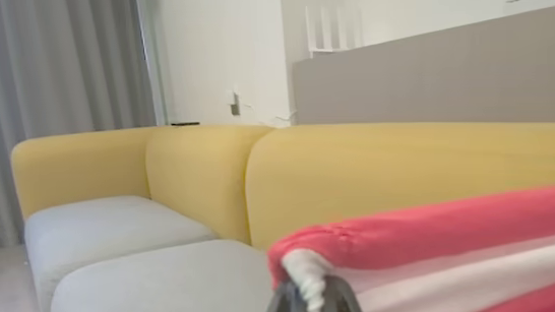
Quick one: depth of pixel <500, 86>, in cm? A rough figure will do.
The depth is 108 centimeters.
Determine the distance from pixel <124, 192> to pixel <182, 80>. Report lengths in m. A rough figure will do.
They're about 0.71 meters apart.
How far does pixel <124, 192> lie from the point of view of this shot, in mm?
Roughly 2553 millimeters from the viewpoint.
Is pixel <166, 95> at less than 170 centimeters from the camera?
No
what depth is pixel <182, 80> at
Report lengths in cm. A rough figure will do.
Somewhere near 286 centimeters.
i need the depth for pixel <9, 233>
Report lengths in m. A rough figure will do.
Its depth is about 3.11 meters.
